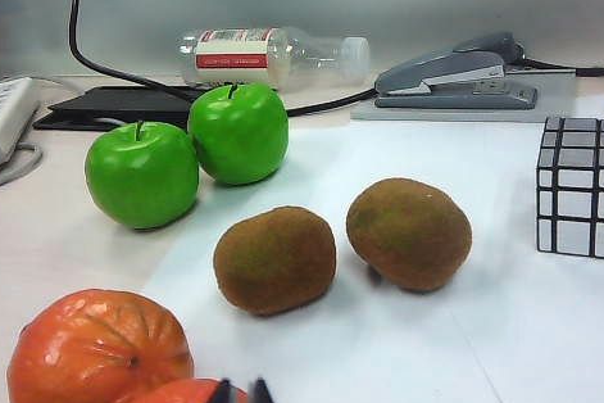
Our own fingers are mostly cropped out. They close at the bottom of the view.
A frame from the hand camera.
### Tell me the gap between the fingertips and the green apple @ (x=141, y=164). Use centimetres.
32.2

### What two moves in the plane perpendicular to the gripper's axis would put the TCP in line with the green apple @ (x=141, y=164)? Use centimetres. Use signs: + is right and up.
(-10.3, -13.1)

